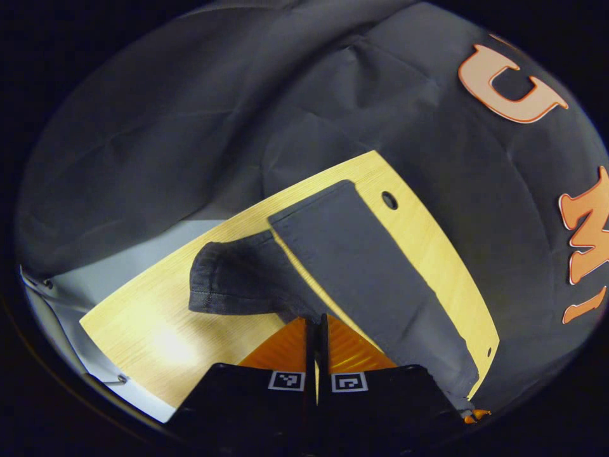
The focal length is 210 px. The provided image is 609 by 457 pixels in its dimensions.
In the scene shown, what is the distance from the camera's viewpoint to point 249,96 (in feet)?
1.351

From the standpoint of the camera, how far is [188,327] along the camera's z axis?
0.590 ft

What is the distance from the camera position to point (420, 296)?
349 mm

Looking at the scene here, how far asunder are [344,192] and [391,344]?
332mm

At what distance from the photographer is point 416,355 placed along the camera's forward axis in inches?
10.71

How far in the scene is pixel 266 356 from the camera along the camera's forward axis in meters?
0.083

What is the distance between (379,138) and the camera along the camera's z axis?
0.510 meters

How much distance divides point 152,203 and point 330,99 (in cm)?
70.9

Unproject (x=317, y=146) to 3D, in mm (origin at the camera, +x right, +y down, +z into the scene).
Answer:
(39, -308, 620)

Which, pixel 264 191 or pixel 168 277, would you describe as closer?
pixel 168 277

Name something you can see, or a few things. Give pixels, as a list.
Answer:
- light wooden table (134, 324)

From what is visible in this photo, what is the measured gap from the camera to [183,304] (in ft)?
0.624

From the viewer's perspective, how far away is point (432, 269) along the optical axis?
41.4cm

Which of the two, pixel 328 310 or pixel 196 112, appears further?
pixel 196 112

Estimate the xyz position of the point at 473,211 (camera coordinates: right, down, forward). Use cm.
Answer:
(46.3, -6.0, 41.6)

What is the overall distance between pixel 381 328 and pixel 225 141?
660mm

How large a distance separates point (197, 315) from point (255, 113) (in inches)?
22.52

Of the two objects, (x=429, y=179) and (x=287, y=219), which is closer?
(x=287, y=219)
